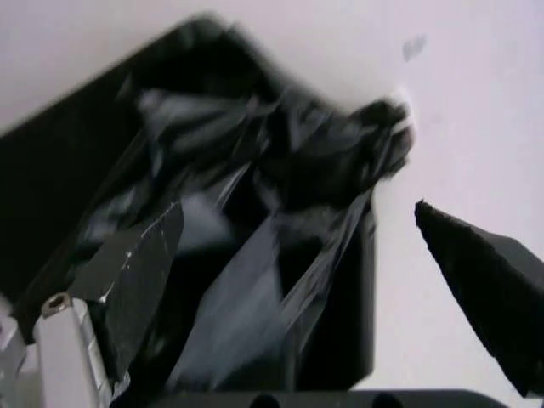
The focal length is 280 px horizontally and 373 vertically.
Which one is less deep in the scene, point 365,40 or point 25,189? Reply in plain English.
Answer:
Point 365,40 and point 25,189 differ in depth, and the closer of them is point 25,189.
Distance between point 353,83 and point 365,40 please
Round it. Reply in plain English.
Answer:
Going straight from point 353,83 to point 365,40 covers 4 centimeters.
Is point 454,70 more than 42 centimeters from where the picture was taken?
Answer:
no
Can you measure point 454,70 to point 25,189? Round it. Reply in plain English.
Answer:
The distance of point 454,70 from point 25,189 is about 45 centimeters.
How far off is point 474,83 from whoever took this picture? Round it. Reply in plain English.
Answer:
Point 474,83 lies at roughly 33 centimeters from the camera.
